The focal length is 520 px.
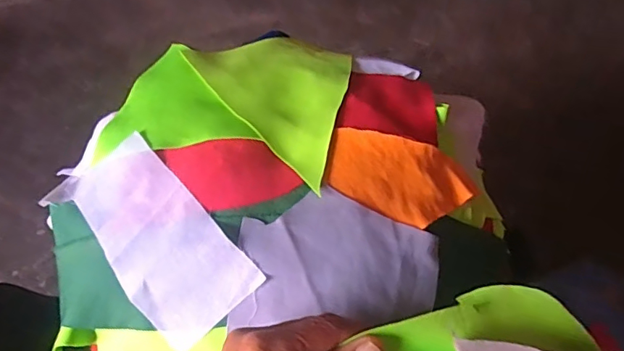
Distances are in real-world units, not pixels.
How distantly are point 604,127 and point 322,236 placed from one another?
860mm

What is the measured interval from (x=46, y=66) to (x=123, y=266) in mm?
798

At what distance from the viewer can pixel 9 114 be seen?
3.087 feet

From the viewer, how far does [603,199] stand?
920 mm

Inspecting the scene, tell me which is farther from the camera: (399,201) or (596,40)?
(596,40)

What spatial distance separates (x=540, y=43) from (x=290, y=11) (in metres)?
0.540

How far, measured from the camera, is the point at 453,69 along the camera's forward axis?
43.08 inches

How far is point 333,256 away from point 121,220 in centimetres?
16.2

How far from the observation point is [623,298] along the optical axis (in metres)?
0.849

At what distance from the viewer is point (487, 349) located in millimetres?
294

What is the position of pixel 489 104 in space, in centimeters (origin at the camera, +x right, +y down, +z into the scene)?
(35.3, -14.2, 105.7)

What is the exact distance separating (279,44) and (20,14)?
84.1 centimetres

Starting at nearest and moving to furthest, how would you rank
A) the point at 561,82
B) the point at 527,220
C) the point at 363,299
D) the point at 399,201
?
the point at 363,299, the point at 399,201, the point at 527,220, the point at 561,82

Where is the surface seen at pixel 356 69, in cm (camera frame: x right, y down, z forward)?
(3.9, -9.3, 46.4)

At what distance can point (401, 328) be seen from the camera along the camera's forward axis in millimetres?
289

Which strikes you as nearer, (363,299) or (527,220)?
(363,299)

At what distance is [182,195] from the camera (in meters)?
0.380

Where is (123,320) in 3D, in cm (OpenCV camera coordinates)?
(-13.5, 10.4, 36.2)

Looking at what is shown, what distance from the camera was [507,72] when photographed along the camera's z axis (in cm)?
109.6

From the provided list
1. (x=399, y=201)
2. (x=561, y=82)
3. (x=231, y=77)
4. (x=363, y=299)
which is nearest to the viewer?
(x=363, y=299)

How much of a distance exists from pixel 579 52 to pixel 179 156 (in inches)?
40.35

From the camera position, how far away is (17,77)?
985mm

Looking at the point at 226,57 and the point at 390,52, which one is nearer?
the point at 226,57
